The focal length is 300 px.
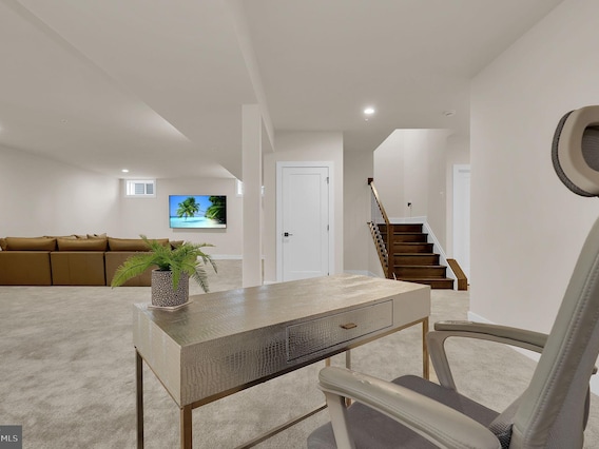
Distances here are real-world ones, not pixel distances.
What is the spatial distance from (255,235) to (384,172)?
549cm

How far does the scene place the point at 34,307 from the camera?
12.7 ft

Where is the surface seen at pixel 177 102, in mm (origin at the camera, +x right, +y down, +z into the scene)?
(-1360, -1353, 3279)

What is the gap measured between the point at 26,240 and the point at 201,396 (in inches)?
253

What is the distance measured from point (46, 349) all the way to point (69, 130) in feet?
13.6

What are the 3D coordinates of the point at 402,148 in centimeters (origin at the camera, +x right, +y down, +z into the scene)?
(261, -195, 780)

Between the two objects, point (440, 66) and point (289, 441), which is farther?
point (440, 66)

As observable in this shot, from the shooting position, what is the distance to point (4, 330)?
9.80 feet

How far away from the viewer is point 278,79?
335cm

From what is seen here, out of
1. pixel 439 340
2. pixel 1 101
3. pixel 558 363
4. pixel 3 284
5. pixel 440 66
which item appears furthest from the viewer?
pixel 3 284

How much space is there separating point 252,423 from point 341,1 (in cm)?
283

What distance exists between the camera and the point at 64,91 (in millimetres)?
3550

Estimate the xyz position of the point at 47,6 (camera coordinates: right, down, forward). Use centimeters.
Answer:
(-154, -133, 177)

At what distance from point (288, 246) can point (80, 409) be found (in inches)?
143

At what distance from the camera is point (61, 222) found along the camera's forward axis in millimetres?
7627

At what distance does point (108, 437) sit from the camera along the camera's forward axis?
4.83 feet

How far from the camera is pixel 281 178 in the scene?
507cm

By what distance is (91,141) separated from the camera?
19.1 ft

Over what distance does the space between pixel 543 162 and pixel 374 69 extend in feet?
5.77

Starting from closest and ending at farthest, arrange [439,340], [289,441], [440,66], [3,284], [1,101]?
1. [439,340]
2. [289,441]
3. [440,66]
4. [1,101]
5. [3,284]

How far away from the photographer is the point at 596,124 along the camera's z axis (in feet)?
1.95

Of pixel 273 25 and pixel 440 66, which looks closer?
pixel 273 25

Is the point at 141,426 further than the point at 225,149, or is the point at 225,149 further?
the point at 225,149
